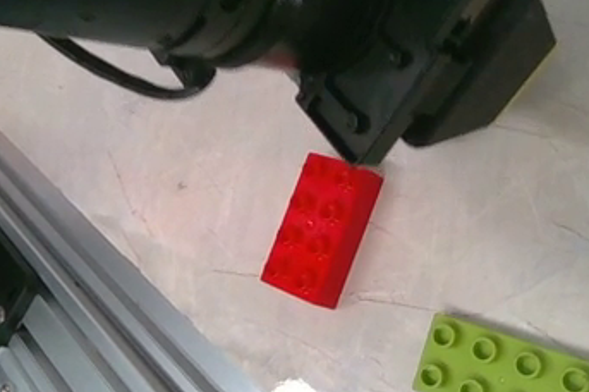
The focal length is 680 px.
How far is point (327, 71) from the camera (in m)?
0.20
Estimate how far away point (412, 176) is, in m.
0.30
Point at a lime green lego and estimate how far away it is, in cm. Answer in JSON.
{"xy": [528, 389], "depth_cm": 23.8}
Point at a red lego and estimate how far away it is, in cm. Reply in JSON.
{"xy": [333, 196], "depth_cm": 29.8}
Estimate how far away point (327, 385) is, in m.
0.29
